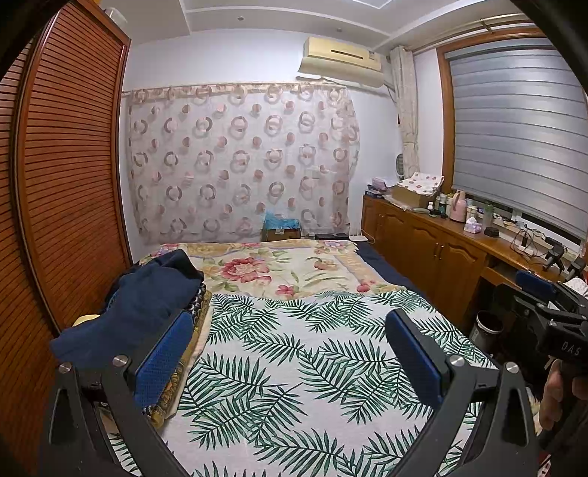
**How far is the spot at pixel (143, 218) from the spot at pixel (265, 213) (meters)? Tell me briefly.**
Best guess: 1.21 metres.

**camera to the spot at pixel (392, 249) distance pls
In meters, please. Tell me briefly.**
Estimated at 1.93 metres.

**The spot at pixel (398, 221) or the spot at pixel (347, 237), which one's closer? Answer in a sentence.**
The spot at pixel (398, 221) is nearer.

